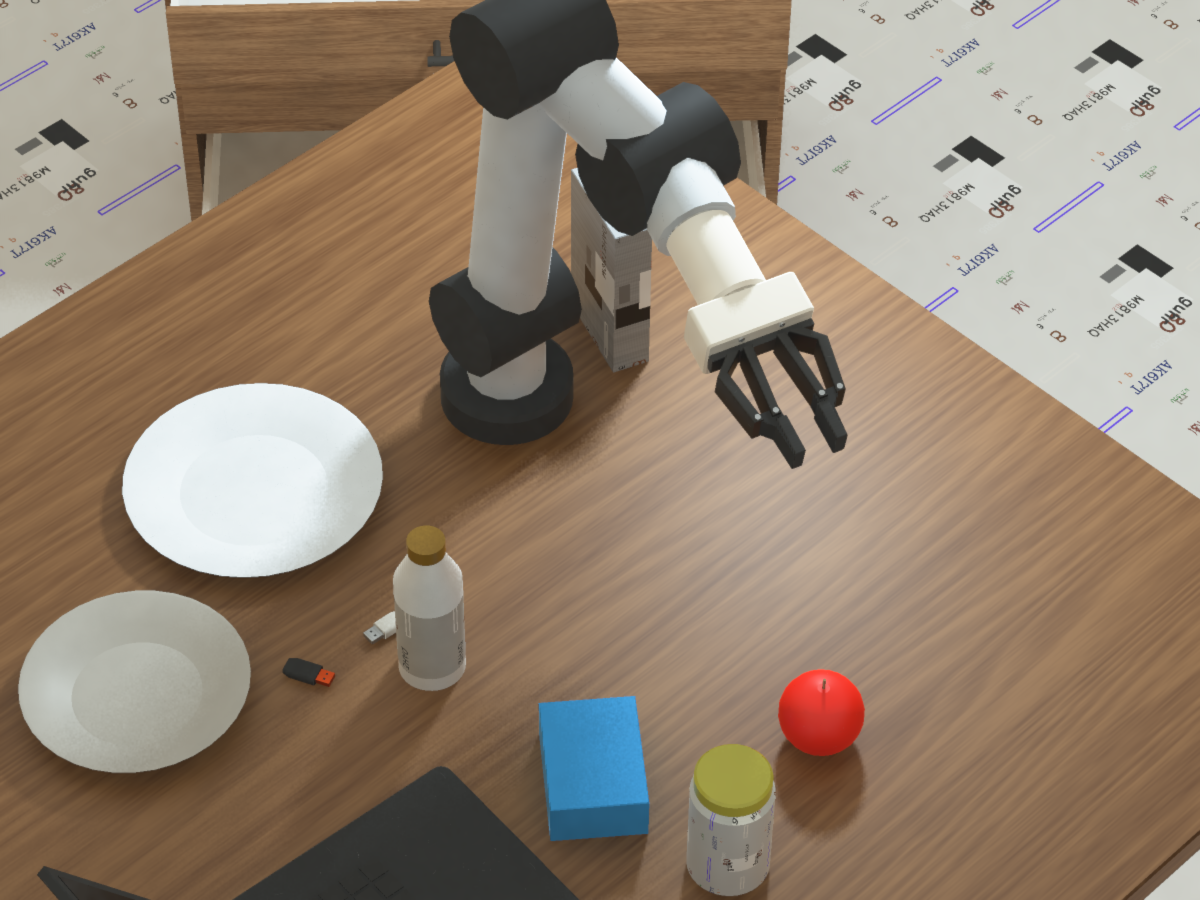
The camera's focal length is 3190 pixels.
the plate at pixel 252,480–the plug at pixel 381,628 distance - 0.20 m
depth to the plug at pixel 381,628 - 2.58 m
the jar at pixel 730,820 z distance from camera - 2.34 m
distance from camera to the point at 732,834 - 2.35 m
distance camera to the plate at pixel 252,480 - 2.69 m
